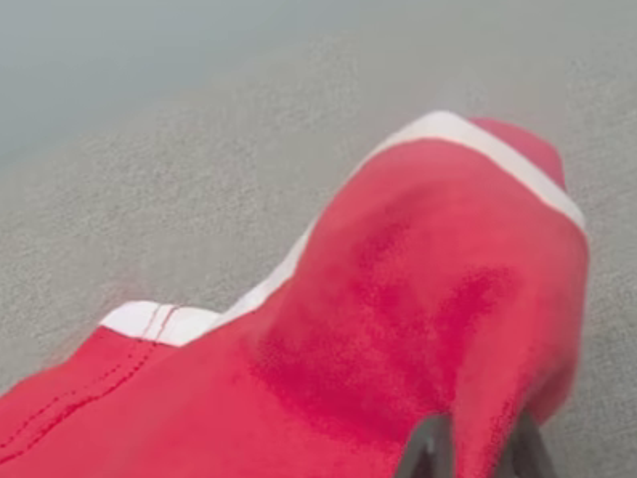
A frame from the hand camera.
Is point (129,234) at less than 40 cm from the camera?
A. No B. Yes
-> B.
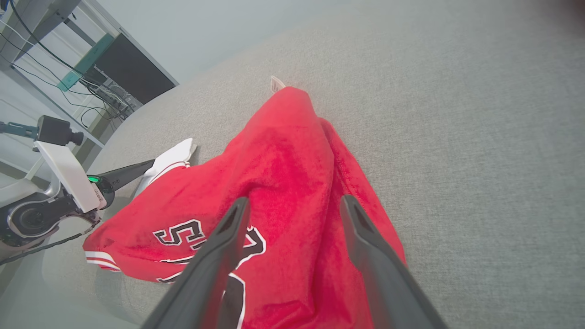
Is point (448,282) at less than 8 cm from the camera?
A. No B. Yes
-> A.
